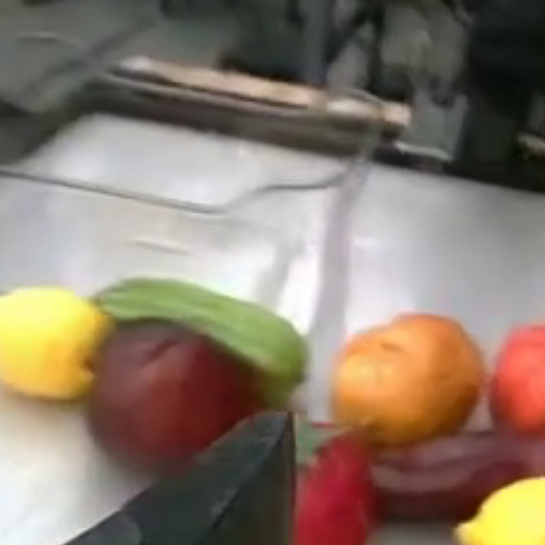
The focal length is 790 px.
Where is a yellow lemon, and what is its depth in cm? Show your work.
Location: (44, 328)
Edge pixels: (21, 390), (57, 290)
Size in pixels = sqrt((57 - 21)^2 + (390 - 290)^2) = 106 px
True size ≈ 5.1 cm
Distance from the camera = focal length * true size / size in pixels = 790 * 5.1 / 106 = 38.0 cm
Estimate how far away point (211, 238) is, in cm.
55.2
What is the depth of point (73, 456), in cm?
36.0
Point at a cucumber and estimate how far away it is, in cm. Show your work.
Location: (250, 330)
Edge pixels: (126, 281), (305, 374)
Size in pixels = sqrt((305 - 126)^2 + (374 - 281)^2) = 202 px
True size ≈ 10.8 cm
Distance from the camera = focal length * true size / size in pixels = 790 * 10.8 / 202 = 42.2 cm
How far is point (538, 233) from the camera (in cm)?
63.4
